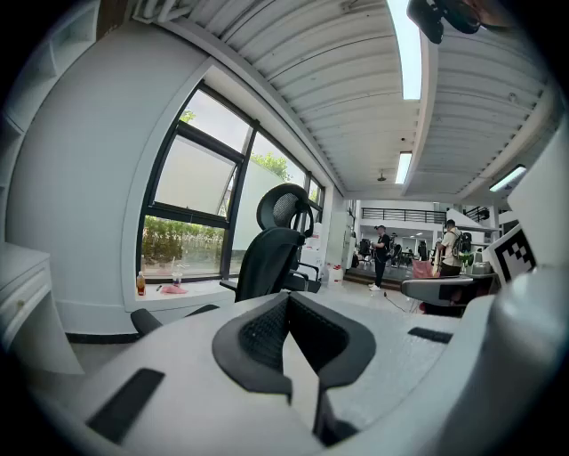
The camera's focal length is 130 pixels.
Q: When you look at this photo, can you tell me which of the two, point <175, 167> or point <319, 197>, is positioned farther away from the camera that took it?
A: point <319, 197>
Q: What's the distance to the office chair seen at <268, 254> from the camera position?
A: 0.9 ft
